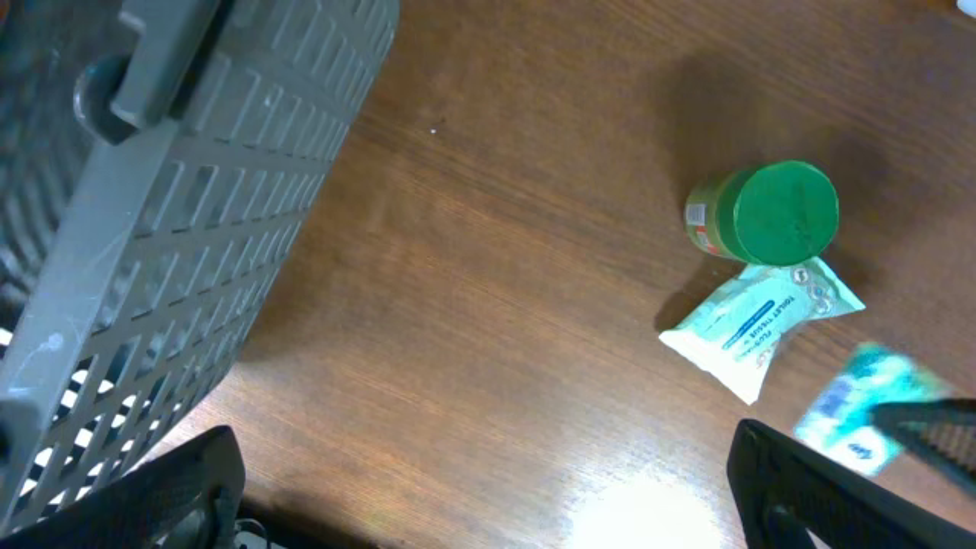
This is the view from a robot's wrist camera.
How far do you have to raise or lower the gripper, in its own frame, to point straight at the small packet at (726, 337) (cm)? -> Down: 13.0 cm
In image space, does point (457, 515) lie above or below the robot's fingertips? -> Below
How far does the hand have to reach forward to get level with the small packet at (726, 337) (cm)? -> 23.7 cm
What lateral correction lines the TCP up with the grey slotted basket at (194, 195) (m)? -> Left: 0.110 m
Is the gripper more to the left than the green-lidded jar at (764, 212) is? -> Yes
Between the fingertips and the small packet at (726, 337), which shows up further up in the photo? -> The small packet at (726, 337)
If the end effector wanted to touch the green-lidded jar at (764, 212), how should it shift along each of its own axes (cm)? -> Right: 16.9 cm, down: 2.7 cm, forward: 22.0 cm
